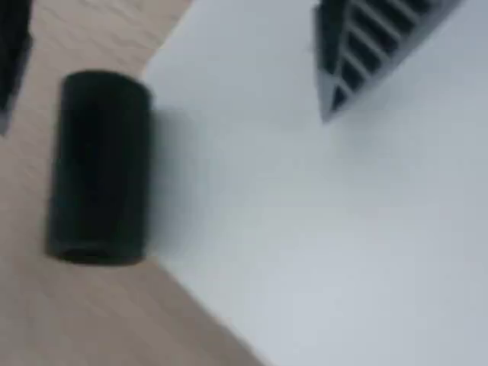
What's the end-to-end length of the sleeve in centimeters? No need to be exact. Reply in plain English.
End to end, the sleeve spans about 6 centimeters.

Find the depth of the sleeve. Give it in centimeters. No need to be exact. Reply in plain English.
Seen from the camera, the sleeve lies at a depth of 10 centimeters.

